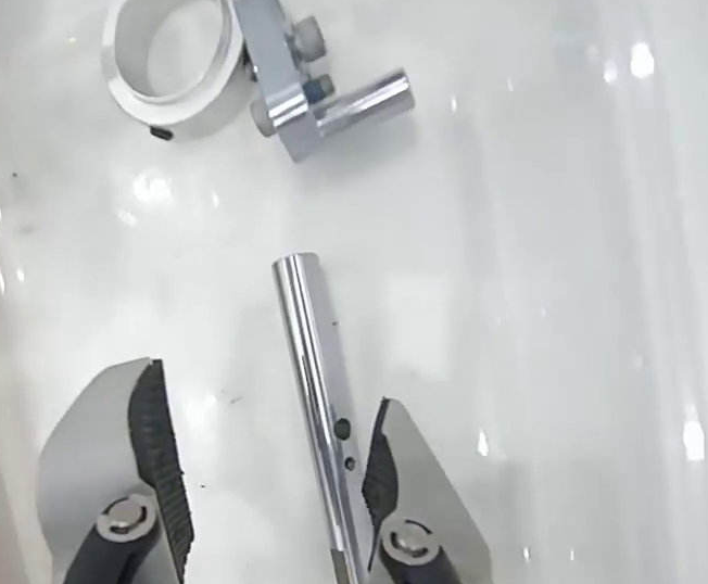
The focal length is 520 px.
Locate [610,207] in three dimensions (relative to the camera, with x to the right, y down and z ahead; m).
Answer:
(0.063, -0.020, 0.145)

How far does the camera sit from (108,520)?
78 mm

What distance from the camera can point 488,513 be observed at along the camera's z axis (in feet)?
0.469

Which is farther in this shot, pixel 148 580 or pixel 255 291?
pixel 255 291

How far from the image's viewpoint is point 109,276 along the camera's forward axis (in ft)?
0.577

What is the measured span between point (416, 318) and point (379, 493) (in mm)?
58

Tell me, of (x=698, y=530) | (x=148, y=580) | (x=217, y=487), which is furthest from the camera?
(x=217, y=487)

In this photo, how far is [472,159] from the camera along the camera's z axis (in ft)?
0.503

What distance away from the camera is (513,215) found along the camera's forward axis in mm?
150

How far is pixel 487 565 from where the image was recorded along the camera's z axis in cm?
8.6

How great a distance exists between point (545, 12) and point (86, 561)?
0.538 ft

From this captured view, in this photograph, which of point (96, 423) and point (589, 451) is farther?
point (589, 451)

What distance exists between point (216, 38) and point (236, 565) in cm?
16.7

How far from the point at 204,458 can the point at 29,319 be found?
8.9 cm

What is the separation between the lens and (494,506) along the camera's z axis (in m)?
0.143

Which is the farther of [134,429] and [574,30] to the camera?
[574,30]

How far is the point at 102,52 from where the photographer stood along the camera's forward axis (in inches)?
6.51

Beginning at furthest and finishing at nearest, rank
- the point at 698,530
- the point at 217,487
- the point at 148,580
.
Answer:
the point at 217,487 → the point at 698,530 → the point at 148,580

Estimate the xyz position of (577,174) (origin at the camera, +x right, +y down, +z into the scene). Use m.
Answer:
(0.055, -0.028, 0.148)

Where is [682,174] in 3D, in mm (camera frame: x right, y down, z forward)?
(78, -27, 143)

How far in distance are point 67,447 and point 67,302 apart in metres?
0.103

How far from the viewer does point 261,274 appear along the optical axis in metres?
0.163

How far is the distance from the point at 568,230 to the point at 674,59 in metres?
0.045
